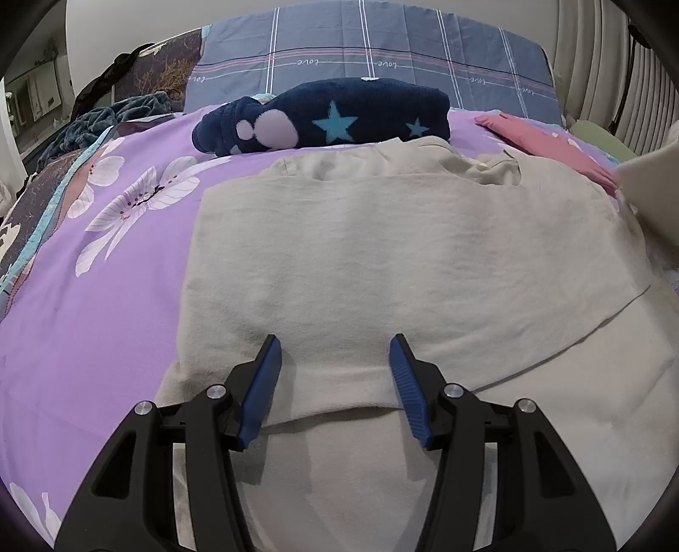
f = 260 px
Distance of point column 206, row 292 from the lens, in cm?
12.6 centimeters.
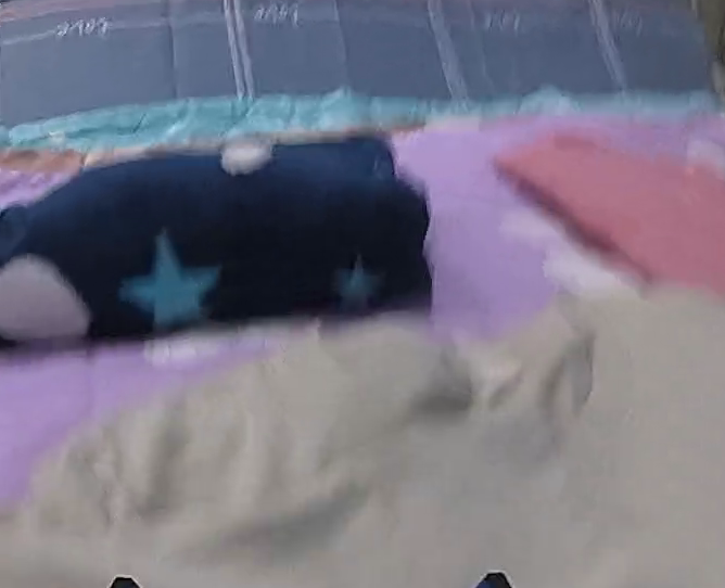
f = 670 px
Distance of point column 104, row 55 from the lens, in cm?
75.6 centimeters.
